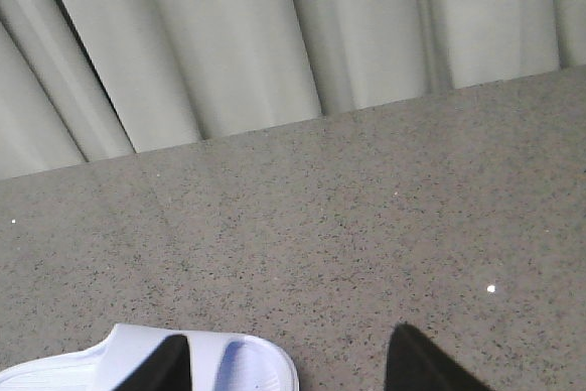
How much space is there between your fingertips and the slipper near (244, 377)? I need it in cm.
22.5 cm
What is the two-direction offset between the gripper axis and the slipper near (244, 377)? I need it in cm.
2.9 cm left, then 13.6 cm down
